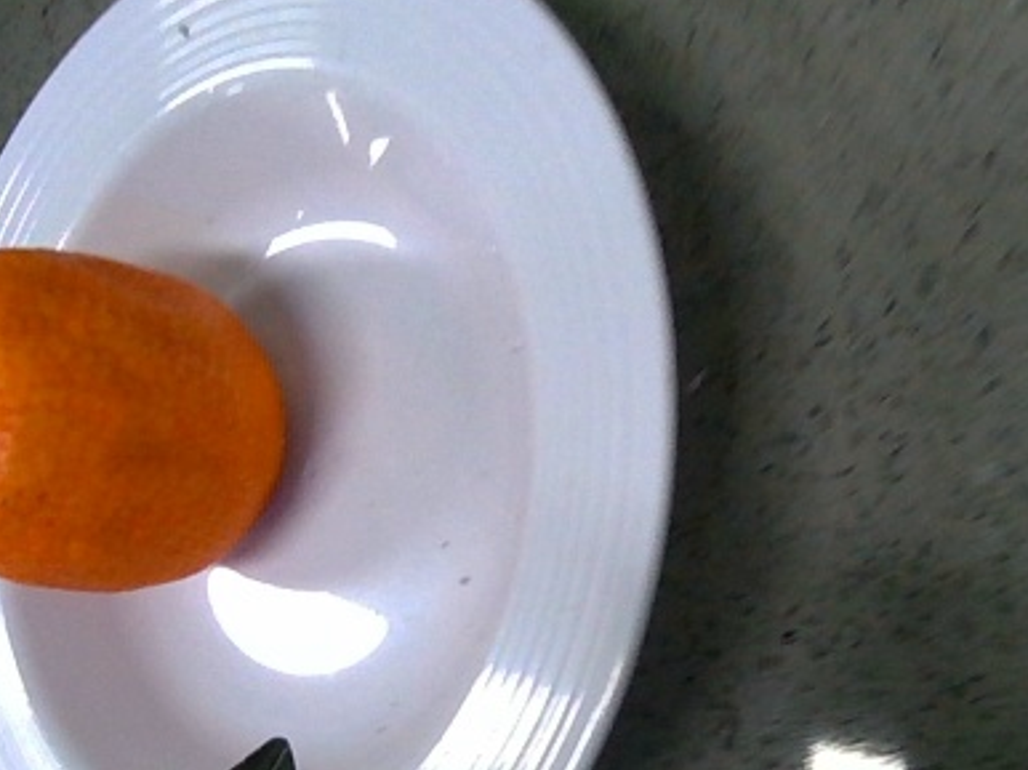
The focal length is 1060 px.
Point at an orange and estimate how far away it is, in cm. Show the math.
Pixel: (81, 411)
Opposite edges: (57, 587), (104, 260)
Size in pixels = sqrt((104 - 57)^2 + (587 - 260)^2) = 330 px
Real size: about 6.6 cm
Distance = focal length * real size / size in pixels = 1060 * 6.6 / 330 = 21.2 cm
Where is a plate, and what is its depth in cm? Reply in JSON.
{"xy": [331, 118], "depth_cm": 22.4}
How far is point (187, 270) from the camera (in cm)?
25.6
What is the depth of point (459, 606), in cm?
21.8
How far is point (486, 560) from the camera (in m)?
0.214
